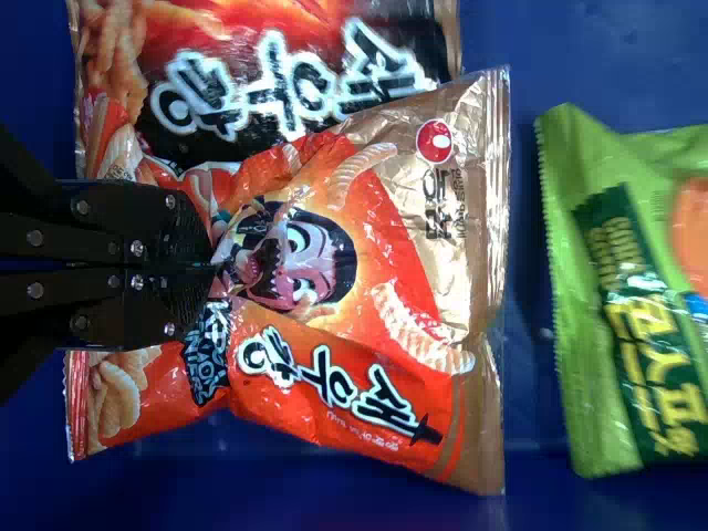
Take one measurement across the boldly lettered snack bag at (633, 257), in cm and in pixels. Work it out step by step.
Actual span ≈ 13.9 cm
Opposite edges: (623, 137), (651, 464)
Span in pixels = √((651 − 623)² + (464 − 137)²) = 328 px
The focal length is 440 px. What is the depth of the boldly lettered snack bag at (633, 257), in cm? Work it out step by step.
Depth = focal length × actual span ÷ span in pixels = 440 × 13.9 ÷ 328 = 18.6 cm
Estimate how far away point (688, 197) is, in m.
0.169
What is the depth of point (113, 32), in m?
0.196
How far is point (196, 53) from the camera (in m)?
0.195
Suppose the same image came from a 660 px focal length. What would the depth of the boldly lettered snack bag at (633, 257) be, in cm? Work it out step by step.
Depth = focal length × actual span ÷ span in pixels = 660 × 13.9 ÷ 328 = 28.0 cm
